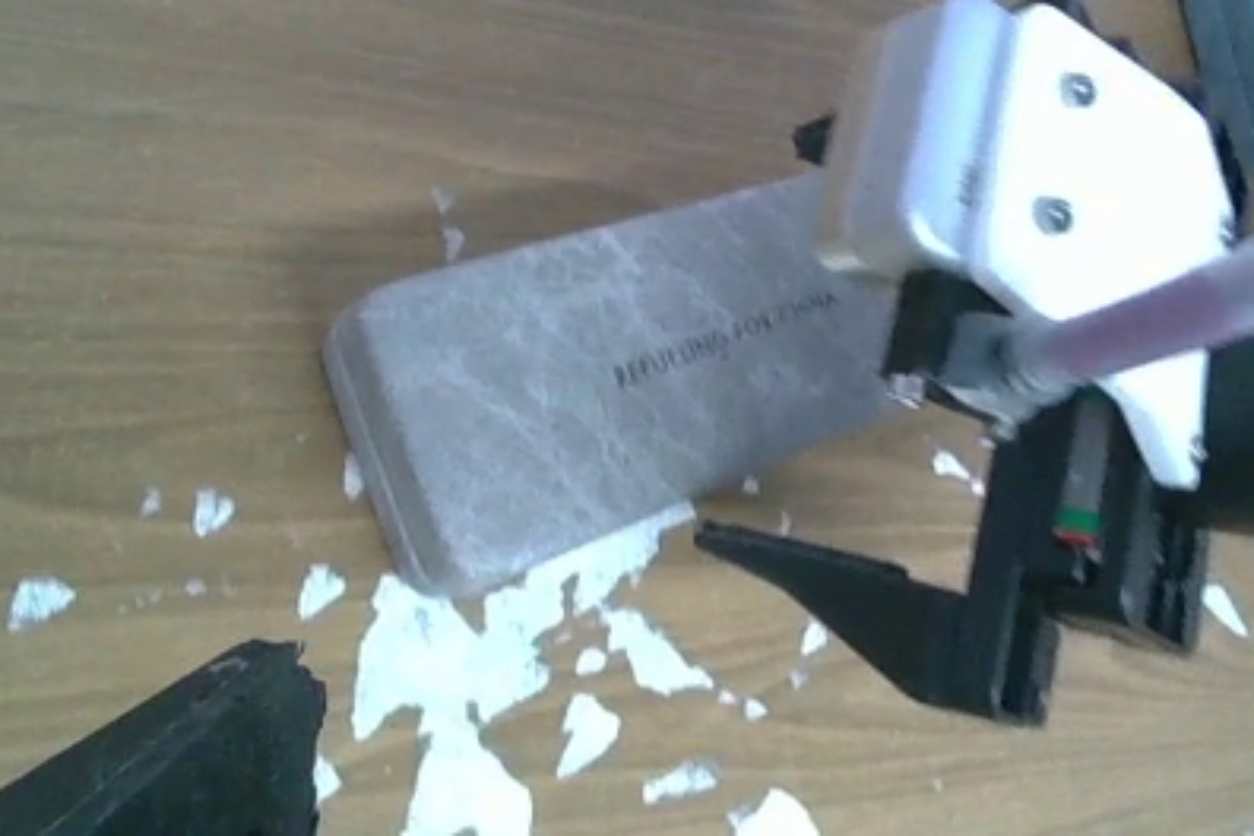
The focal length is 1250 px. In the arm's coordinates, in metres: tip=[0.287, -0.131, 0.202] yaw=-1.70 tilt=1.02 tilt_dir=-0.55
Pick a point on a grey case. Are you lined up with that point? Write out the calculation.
Grey case: at (536, 394)
Where the gripper would land if lowered vertically: (266, 810)
Gap right in the image ≈ 0.035 m
Gap up in the image ≈ 0.081 m
Image right, in the arm's axes = (cos(yaw), sin(yaw)) = (cos(-1.70), sin(-1.70)) = (-0.129, -0.992)
Image up, in the arm's axes = (-sin(yaw), cos(yaw)) = (0.992, -0.129)
Move = gap right × image right + gap up × image up = 0.035 × (-0.129, -0.992) + 0.081 × (0.992, -0.129) = (0.076, -0.045) m
New position = tip + move = (0.287, -0.131) + (0.076, -0.045) = (0.363, -0.176) m
Length of the move = √(0.076² + (-0.045)²) = 0.088 m
Lined up (within 0.02 m)? 0.088 ≥ 0.02, so no
